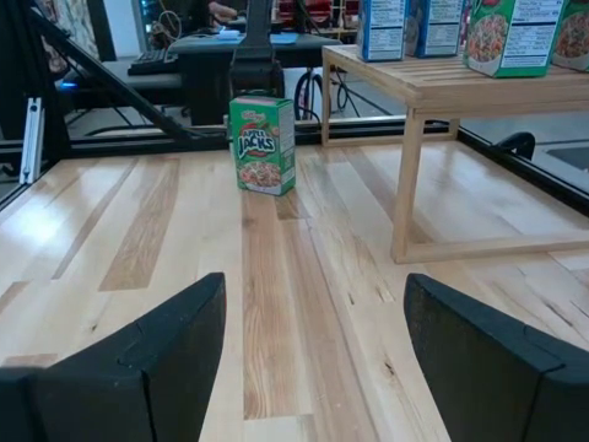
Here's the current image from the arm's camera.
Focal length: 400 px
Between the spot at (41, 160) and the spot at (465, 265), the more distant from the lens is the spot at (41, 160).
Between the spot at (527, 213) and the spot at (387, 267), the more distant from the lens is the spot at (527, 213).
Between the spot at (298, 64) and the spot at (342, 130), the more distant from the lens is the spot at (298, 64).
